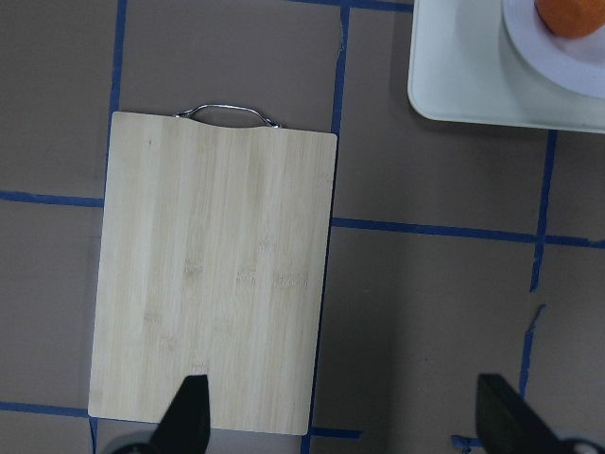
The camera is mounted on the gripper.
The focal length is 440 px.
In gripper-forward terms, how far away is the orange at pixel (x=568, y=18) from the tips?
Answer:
29.8 centimeters.
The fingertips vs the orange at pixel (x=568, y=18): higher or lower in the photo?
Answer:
Lower.
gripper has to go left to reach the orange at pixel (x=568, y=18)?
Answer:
No.
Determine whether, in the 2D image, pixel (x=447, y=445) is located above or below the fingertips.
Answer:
Below.
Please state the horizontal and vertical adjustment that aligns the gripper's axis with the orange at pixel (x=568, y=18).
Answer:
24.4 centimeters to the right, then 23.2 centimeters up.
